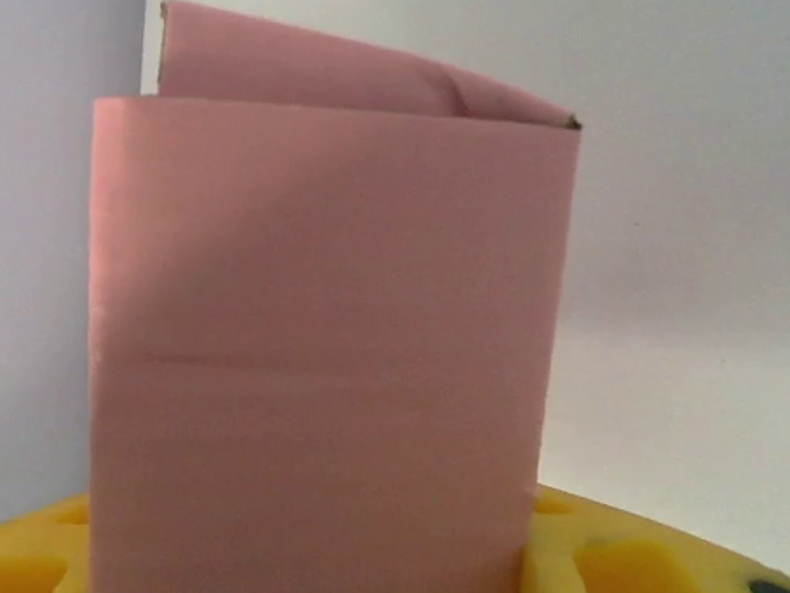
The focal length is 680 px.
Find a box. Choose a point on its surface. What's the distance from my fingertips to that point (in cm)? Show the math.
Where the fingertips would meet: at (302, 504), depth ≈ 9.4 cm
Box: at (328, 351), depth ≈ 6.1 cm
Forward = object depth - fingertip depth = 6.1 - 9.4 = -3.3 cm
Right of the fingertips ≈ 0.2 cm
Down from the fingertips ≈ -2.6 cm
Straight-line distance = √(forward² + right² + down²) = √((-3.3)² + 0.2² + (-2.6)²) = 4.2 cm
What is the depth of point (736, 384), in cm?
16.1
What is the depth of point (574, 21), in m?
0.208
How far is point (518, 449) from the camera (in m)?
0.067
